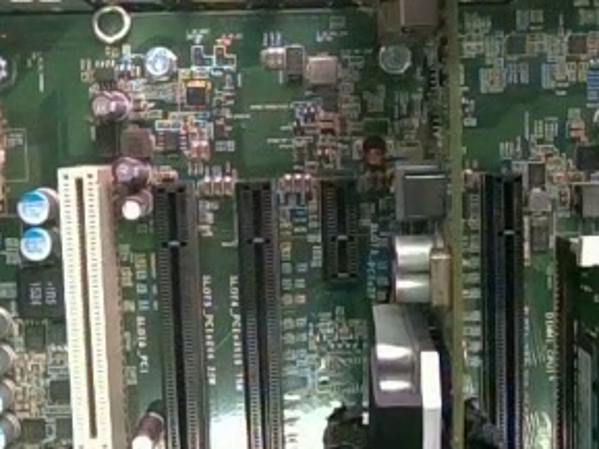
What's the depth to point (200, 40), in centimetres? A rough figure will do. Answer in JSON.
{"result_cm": 20}
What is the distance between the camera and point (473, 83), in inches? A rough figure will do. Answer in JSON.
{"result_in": 8}
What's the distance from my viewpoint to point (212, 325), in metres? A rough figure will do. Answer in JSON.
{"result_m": 0.21}
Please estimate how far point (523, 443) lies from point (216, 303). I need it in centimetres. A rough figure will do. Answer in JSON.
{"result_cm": 9}
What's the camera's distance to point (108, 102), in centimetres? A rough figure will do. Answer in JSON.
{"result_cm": 21}
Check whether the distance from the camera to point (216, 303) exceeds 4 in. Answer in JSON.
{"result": true}
